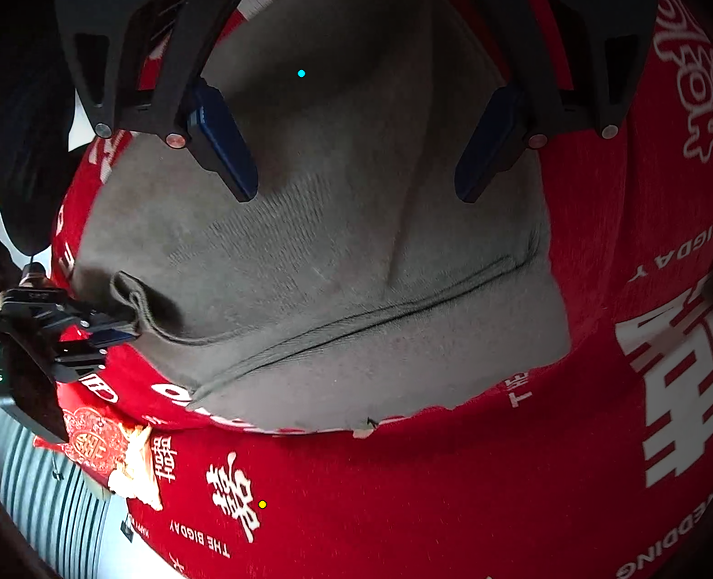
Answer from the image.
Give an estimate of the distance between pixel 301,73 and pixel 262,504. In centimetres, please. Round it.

60 centimeters

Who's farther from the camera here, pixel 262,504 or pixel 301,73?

pixel 262,504

